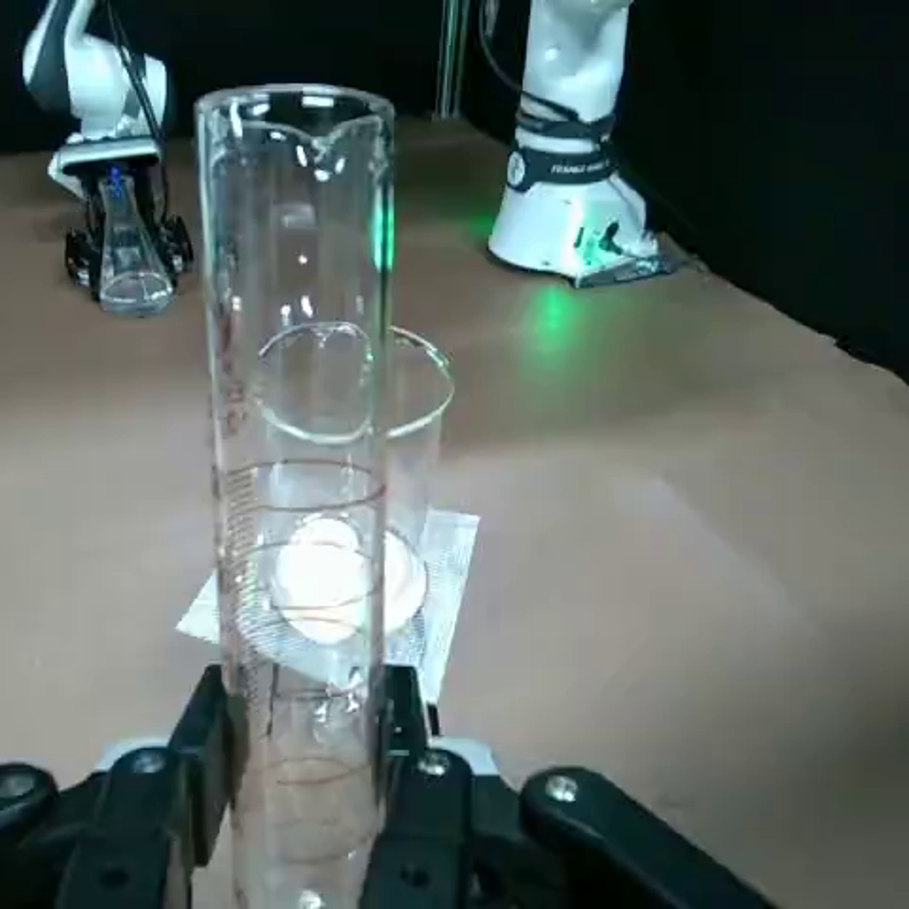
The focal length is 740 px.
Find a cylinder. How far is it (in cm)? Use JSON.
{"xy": [296, 160], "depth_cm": 10.8}
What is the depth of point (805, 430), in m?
0.690
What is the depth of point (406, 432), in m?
0.305
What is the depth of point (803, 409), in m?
0.717
